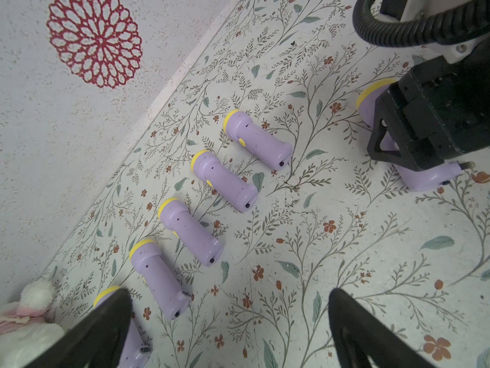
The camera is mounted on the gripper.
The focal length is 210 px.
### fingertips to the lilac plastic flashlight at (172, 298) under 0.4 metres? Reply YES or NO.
YES.

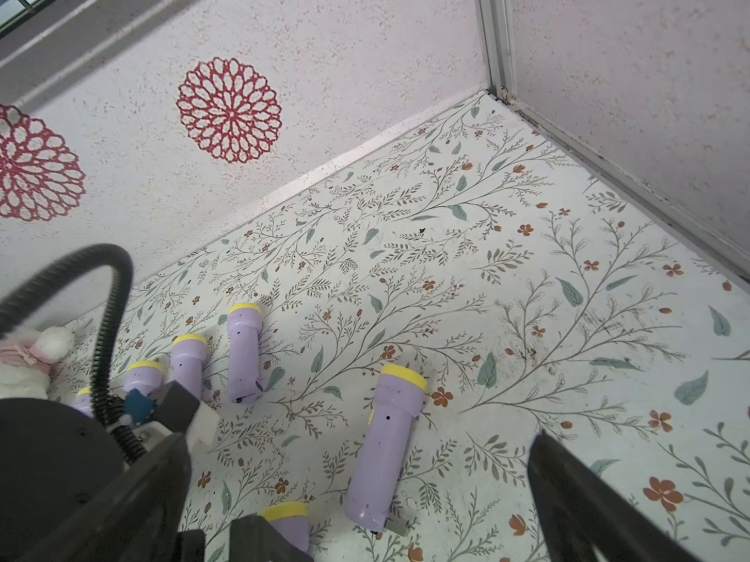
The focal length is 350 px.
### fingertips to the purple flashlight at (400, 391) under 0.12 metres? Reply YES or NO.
NO.

